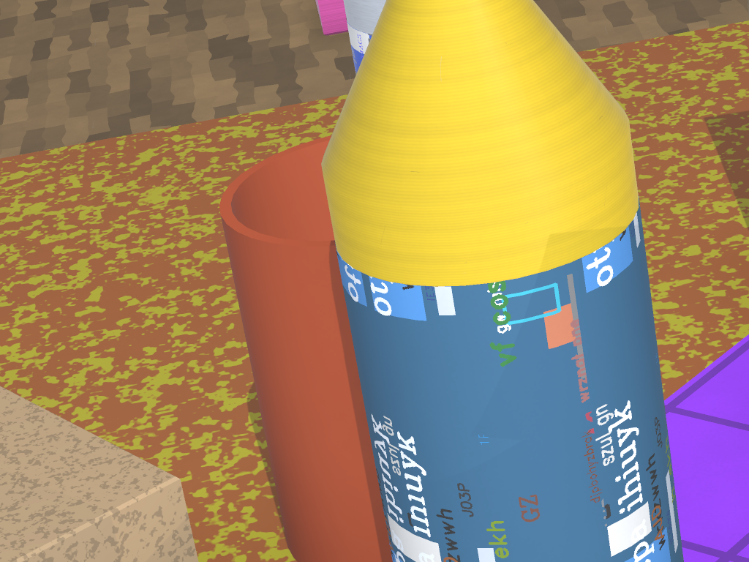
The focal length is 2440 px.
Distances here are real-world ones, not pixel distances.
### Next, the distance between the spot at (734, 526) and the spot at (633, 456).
About 90 millimeters, straight-line.

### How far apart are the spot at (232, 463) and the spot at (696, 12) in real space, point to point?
Around 2655 millimeters, point to point.

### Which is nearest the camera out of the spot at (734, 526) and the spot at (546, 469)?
The spot at (546, 469), I think.

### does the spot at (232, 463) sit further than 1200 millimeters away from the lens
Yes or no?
no

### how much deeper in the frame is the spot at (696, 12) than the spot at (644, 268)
by 2736 millimeters

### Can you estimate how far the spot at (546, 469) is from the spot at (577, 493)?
Best guess: 10 millimeters.

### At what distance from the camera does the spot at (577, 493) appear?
About 544 millimeters.

